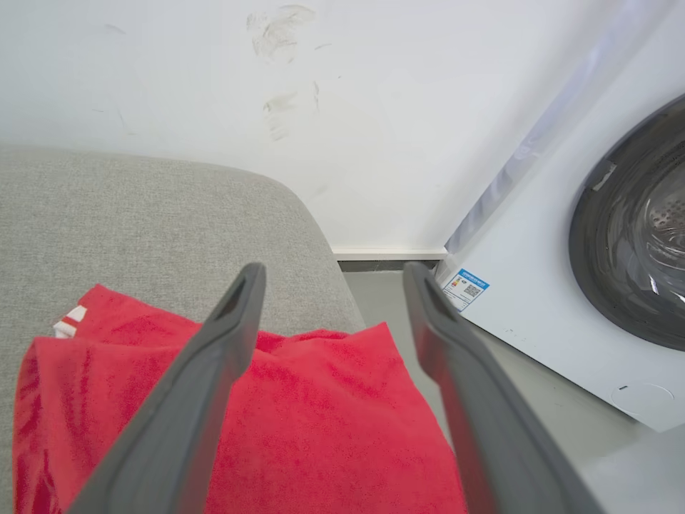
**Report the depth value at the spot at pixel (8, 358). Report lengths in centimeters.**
17 cm

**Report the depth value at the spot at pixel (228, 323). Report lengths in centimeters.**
8 cm

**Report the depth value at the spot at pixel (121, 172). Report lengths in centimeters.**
31 cm

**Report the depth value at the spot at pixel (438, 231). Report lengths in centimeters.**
84 cm

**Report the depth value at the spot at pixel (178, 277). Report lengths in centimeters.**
25 cm

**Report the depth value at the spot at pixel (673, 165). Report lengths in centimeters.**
56 cm

